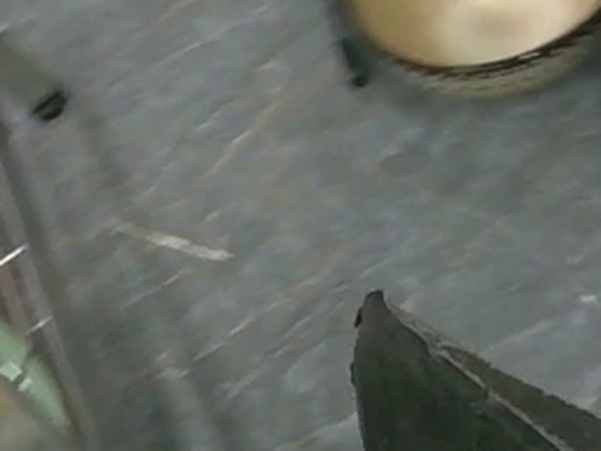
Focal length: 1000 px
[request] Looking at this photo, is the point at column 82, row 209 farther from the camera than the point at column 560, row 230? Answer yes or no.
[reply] Yes
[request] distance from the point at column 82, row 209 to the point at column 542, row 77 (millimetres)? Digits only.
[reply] 223
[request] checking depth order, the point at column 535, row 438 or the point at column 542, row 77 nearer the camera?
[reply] point at column 535, row 438
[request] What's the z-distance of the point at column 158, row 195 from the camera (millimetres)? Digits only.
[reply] 483
